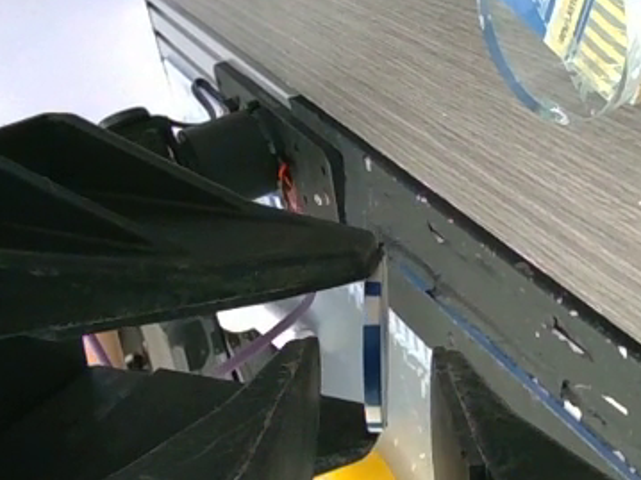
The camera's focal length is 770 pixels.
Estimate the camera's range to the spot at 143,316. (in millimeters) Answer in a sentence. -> The z-distance from the camera to the spot at 143,316 is 136 mm.
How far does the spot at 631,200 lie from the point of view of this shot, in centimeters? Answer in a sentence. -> Measured from the camera, the spot at 631,200 is 25.0 cm away.
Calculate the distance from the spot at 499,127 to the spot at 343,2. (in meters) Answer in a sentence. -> The direct distance between the spot at 499,127 and the spot at 343,2 works out to 0.128 m.
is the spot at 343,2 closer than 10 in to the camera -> no
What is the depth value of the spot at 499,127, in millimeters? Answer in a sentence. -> The camera is separated from the spot at 499,127 by 306 mm.
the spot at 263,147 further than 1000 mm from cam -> no
